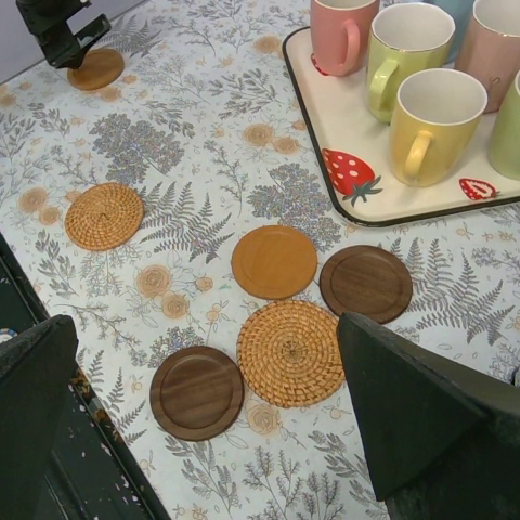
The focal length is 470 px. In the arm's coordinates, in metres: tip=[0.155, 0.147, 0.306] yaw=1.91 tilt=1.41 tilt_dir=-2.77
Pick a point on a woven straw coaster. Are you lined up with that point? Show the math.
Woven straw coaster: pixel (289, 360)
Spot straight below the gripper: (271, 462)
Gap right in the picture: about 0.023 m
Gap up in the picture: about 0.089 m
Picture right, in the arm's axes = (cos(yaw), sin(yaw)) = (cos(1.91), sin(1.91)) = (-0.333, 0.943)
Picture up, in the arm's axes = (-sin(yaw), cos(yaw)) = (-0.943, -0.333)
Move = gap right * picture right + gap up * picture up = 0.023 * (-0.333, 0.943) + 0.089 * (-0.943, -0.333) = (-0.092, -0.008) m
New position = tip + move = (0.155, 0.147) + (-0.092, -0.008) = (0.063, 0.139) m
Distance to move = sqrt((-0.092)^2 + (-0.008)^2) = 0.092 m
Lined up (within 0.02 m)? 0.092 >= 0.02, so no
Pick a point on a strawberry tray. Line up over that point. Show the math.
Strawberry tray: pixel (375, 200)
Spot straight below the gripper: (271, 462)
Gap right in the picture: about 0.132 m
Gap up in the picture: about 0.266 m
Picture right, in the arm's axes = (cos(yaw), sin(yaw)) = (cos(1.91), sin(1.91)) = (-0.333, 0.943)
Picture up, in the arm's axes = (-sin(yaw), cos(yaw)) = (-0.943, -0.333)
Move = gap right * picture right + gap up * picture up = 0.132 * (-0.333, 0.943) + 0.266 * (-0.943, -0.333) = (-0.295, 0.036) m
New position = tip + move = (0.155, 0.147) + (-0.295, 0.036) = (-0.140, 0.183) m
Distance to move = sqrt((-0.295)^2 + 0.036^2) = 0.297 m
Already lined up (within 0.02 m)? 0.297 >= 0.02, so no
